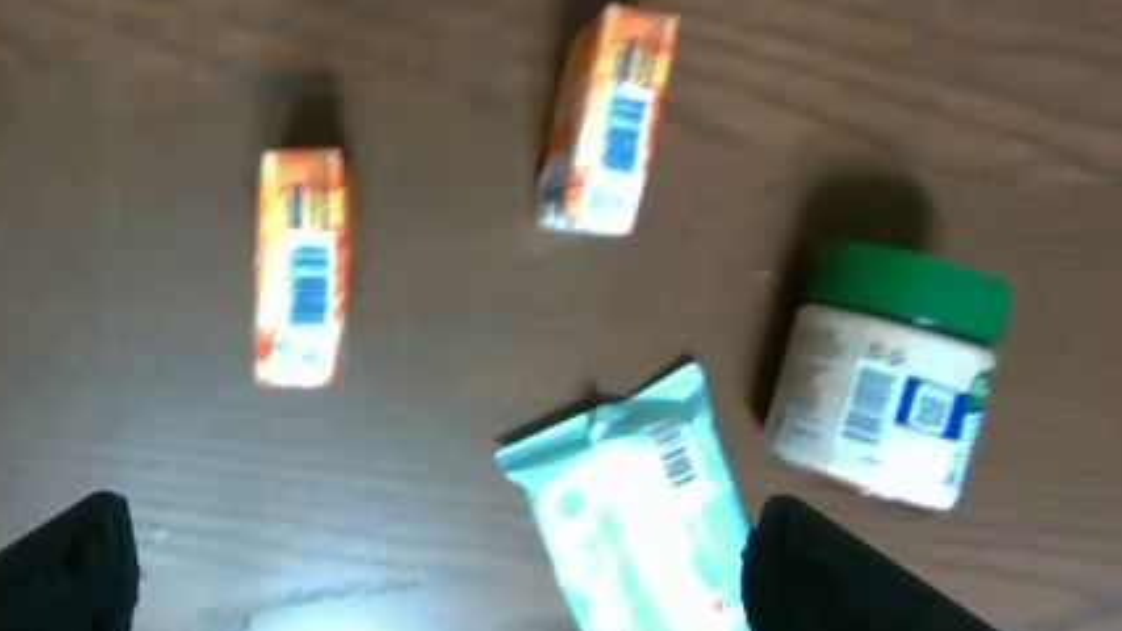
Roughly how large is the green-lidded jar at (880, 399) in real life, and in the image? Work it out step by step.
True span ≈ 8.0 cm
Endpoints: (856, 484), (921, 257)
Span in the image = √((921 − 856)² + (484 − 257)²) = 236 px
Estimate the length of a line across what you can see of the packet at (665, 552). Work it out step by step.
True span ≈ 7.3 cm
Endpoints: (568, 595), (743, 519)
Span in the image = √((743 − 568)² + (595 − 519)²) = 191 px
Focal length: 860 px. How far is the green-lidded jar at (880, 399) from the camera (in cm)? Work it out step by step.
Depth = focal length × true span ÷ span in the image = 860 × 8.0 ÷ 236 = 29.2 cm
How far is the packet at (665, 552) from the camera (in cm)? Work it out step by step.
Depth = focal length × true span ÷ span in the image = 860 × 7.3 ÷ 191 = 32.9 cm
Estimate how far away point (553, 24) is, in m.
0.330
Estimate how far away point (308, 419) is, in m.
0.321
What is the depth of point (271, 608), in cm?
32.1
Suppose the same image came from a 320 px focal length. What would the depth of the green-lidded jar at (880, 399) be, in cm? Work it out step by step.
Depth = focal length × true span ÷ span in the image = 320 × 8.0 ÷ 236 = 10.8 cm
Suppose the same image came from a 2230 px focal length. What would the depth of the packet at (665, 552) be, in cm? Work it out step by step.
Depth = focal length × true span ÷ span in the image = 2230 × 7.3 ÷ 191 = 85.2 cm
